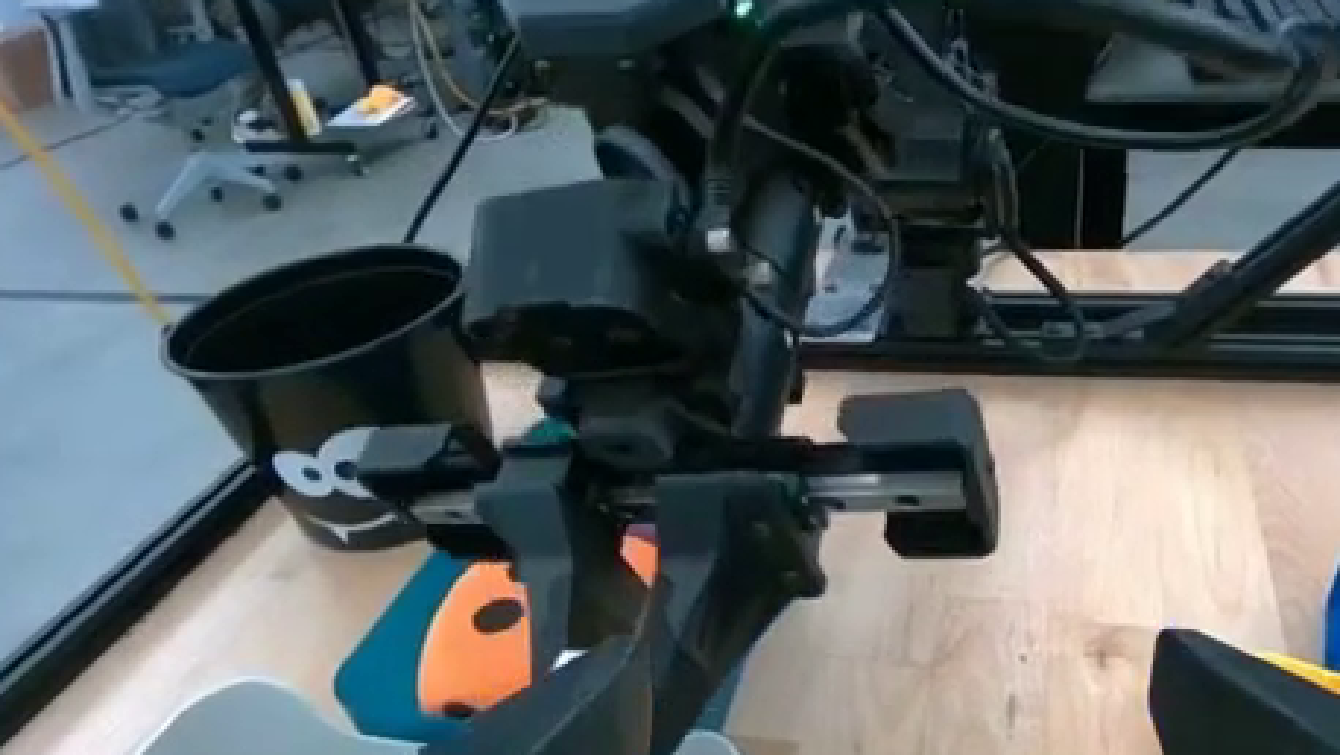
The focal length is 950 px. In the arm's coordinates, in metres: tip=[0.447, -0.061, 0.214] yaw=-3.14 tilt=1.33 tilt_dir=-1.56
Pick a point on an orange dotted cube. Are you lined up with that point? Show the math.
Orange dotted cube: at (490, 621)
Spot straight below the gripper: below the picture
Error right in the picture ≈ -0.127 m
Error up in the picture ≈ 0.162 m
Picture right, in the arm's axes = (cos(yaw), sin(yaw)) = (cos(-3.14), sin(-3.14)) = (-1.000, -0.002)
Picture up, in the arm's axes = (-sin(yaw), cos(yaw)) = (0.002, -1.000)
Move = error right · picture right + error up · picture up = -0.127 · (-1.000, -0.002) + 0.162 · (0.002, -1.000) = (0.127, -0.162) m
New position = tip + move = (0.447, -0.061) + (0.127, -0.162) = (0.574, -0.223) m
Distance to move = √(0.127² + (-0.162)²) = 0.206 m
Lined up (within 0.02 m)? 0.206 ≥ 0.02, so no
